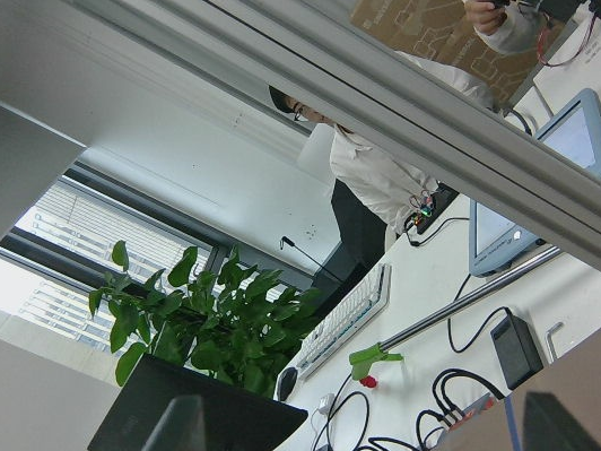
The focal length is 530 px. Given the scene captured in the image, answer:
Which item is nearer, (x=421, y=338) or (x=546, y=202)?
(x=546, y=202)

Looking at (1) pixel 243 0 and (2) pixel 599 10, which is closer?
(1) pixel 243 0

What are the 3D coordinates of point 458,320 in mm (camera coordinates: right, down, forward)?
(272, 164, 902)

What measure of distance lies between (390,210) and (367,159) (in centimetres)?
17.0

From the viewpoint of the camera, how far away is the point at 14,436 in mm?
2191

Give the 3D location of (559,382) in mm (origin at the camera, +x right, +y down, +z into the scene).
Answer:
(268, 162, 535)

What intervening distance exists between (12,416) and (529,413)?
2566 mm

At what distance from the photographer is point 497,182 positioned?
403mm

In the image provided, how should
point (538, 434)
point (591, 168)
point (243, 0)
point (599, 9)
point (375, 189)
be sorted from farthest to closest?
point (375, 189)
point (599, 9)
point (591, 168)
point (243, 0)
point (538, 434)

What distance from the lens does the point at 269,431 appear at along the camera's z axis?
1.000 metres

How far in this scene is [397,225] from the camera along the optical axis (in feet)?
4.875

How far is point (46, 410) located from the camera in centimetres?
233.1

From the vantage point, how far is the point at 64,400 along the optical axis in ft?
7.864

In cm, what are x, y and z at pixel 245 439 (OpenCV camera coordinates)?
(-10.6, 41.4, 103.0)

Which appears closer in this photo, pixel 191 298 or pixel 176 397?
pixel 176 397

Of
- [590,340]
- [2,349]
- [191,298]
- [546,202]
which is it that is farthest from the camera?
[191,298]

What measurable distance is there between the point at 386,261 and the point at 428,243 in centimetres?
19.3

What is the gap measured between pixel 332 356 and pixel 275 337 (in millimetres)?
1606

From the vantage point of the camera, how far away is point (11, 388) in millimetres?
2325

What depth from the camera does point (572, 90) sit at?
904mm

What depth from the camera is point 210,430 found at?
1024 mm

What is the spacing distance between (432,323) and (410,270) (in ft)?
1.098

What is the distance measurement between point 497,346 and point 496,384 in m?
0.058
